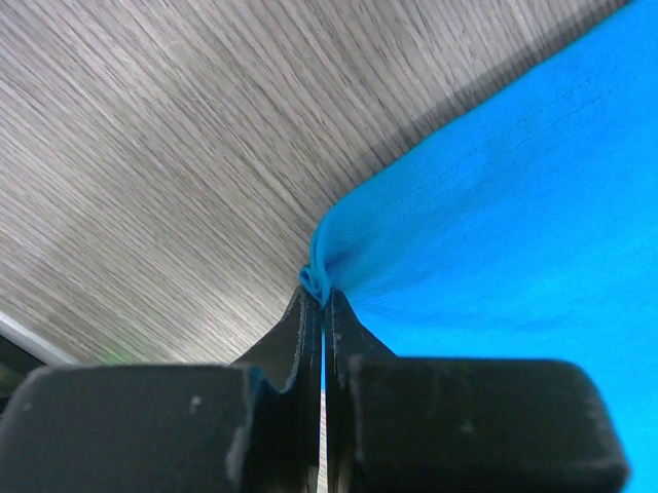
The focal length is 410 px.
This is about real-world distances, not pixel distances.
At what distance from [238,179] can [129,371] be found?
0.10m

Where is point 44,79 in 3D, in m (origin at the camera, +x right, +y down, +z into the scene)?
(-0.081, -0.048, 0.113)

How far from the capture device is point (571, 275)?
148mm

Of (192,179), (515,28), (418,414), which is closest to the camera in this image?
(418,414)

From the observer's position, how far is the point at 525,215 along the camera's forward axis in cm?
13.4

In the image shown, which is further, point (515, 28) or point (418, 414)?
point (515, 28)

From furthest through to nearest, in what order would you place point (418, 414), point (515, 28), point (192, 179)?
point (192, 179)
point (515, 28)
point (418, 414)

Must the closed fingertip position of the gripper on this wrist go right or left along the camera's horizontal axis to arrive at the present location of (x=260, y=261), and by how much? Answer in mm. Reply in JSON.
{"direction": "left", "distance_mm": 21}

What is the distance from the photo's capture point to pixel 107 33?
0.352ft

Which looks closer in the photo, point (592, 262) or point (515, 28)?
point (515, 28)

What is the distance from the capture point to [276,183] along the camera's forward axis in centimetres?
13.0

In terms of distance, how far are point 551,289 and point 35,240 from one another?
0.19 meters

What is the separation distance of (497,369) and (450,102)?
0.10 m

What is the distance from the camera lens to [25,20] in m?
0.11

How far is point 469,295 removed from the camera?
15.1 cm

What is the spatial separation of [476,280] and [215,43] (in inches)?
4.54

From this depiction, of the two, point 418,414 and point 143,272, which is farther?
point 143,272

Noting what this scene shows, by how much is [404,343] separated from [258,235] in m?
0.07

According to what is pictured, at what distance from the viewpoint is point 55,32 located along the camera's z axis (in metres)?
0.11

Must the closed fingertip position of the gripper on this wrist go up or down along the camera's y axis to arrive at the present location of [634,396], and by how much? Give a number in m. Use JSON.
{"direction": "down", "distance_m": 0.050}

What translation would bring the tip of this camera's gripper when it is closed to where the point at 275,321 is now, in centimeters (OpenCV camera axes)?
(-1.8, 1.1, 0.9)

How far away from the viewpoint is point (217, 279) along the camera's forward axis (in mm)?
148

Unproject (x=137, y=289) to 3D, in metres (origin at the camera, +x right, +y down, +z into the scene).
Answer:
(-0.072, 0.015, 0.150)

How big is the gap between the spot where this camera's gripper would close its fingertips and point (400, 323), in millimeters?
34

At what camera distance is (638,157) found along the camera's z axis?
0.411 ft

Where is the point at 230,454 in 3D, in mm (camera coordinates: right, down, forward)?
(-7, 15, 30)

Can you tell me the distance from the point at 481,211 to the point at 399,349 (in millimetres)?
66
